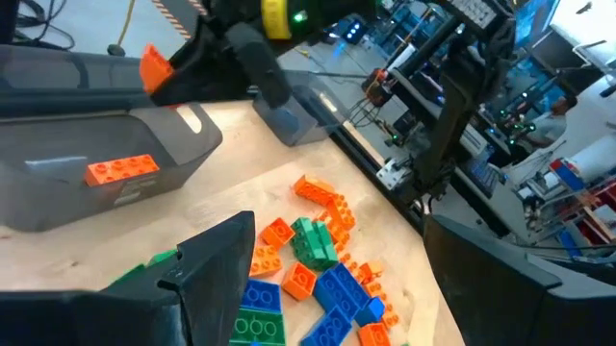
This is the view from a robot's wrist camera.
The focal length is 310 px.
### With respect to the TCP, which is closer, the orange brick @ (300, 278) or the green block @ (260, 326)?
the green block

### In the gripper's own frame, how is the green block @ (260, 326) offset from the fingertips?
6.1 cm left, 19.1 cm down and 14.3 cm forward

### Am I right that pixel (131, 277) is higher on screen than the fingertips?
no

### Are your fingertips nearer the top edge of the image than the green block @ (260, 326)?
yes

